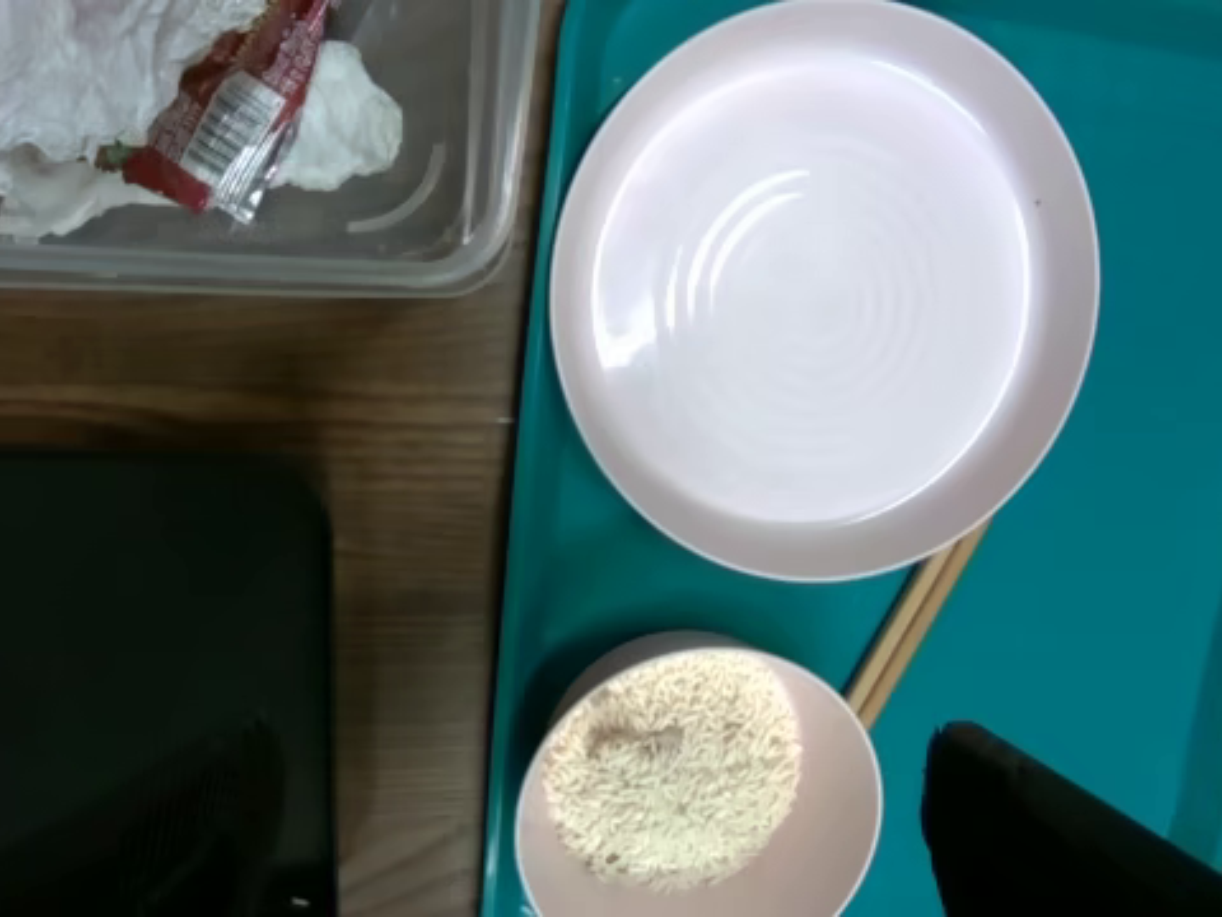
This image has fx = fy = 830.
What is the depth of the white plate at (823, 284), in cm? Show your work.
Real size ≈ 18.5 cm
Edge pixels: (551, 290), (1095, 290)
Size in the image = 1095 - 551 = 544 px
Distance from the camera = focal length × real size / size in the image = 830 × 18.5 / 544 = 28.2 cm
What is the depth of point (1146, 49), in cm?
28.6
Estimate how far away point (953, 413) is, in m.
0.296
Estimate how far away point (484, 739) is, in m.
0.299
